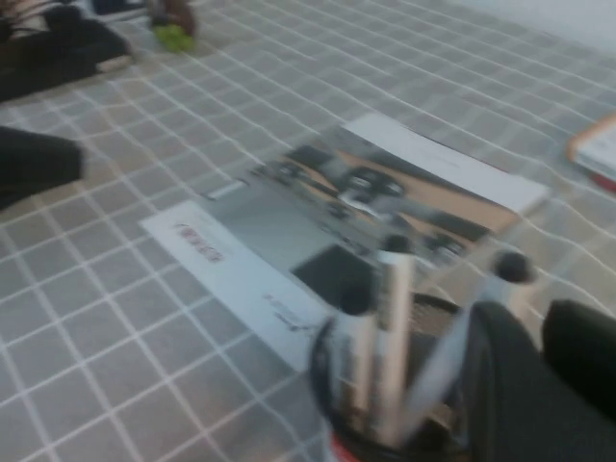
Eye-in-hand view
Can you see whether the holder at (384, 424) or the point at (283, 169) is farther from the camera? The point at (283, 169)
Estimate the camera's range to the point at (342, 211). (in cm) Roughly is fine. 51 centimeters
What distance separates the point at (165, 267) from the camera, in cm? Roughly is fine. 46 centimeters
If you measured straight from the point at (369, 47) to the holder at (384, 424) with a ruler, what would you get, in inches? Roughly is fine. 24 inches
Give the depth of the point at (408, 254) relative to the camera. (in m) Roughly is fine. 0.27 meters
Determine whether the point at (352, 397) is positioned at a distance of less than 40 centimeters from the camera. Yes
